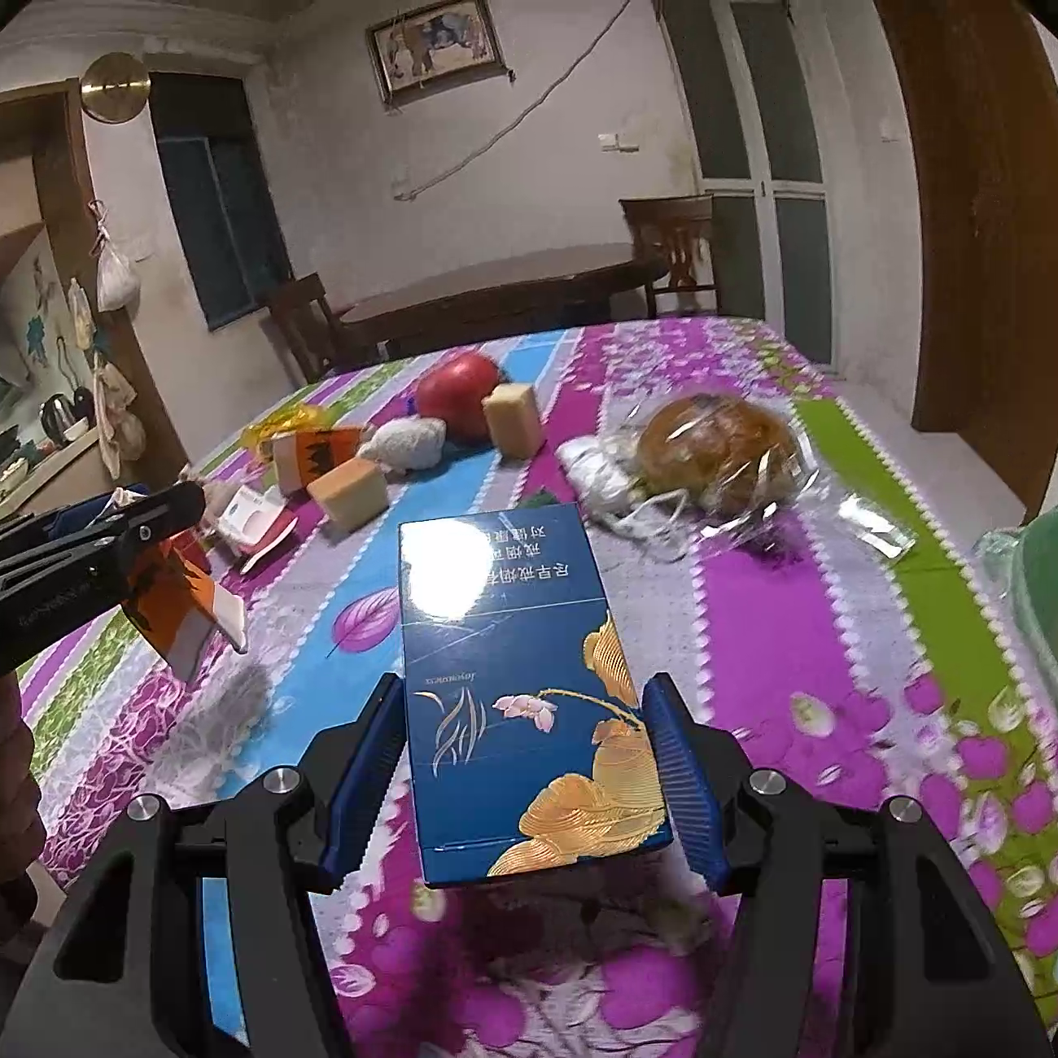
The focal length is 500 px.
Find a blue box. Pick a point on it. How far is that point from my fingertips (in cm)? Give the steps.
Where the fingertips would meet: pixel (530, 694), depth ≈ 12.9 cm
Blue box: pixel (519, 692), depth ≈ 11.5 cm
Ahead = object depth - fingertip depth = 11.5 - 12.9 = -1.4 cm
Right of the fingertips ≈ -0.3 cm
Down from the fingertips ≈ -0.4 cm
Distance = √(ahead² + right² + down²) = √((-1.4)² + (-0.3)² + (-0.4)²) = 1.5 cm
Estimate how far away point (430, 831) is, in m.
0.09
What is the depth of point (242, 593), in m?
0.30
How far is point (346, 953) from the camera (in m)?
0.12
